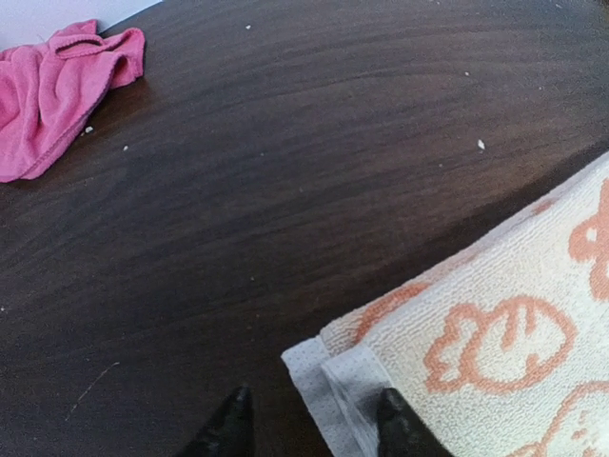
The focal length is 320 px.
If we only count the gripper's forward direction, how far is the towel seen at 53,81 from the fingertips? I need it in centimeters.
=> In the gripper's forward direction, the gap from the tips to the towel seen at 53,81 measures 15.6 cm.
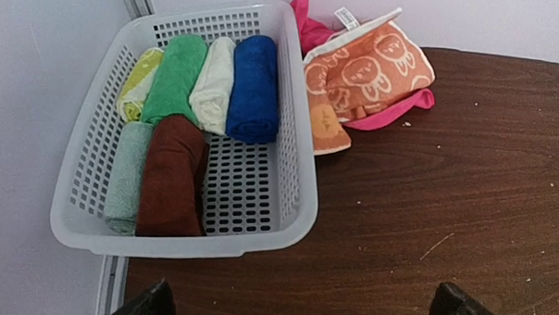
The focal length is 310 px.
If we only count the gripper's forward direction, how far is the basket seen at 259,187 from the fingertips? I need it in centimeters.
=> In the gripper's forward direction, the gap from the tips to the basket seen at 259,187 measures 24.7 cm.
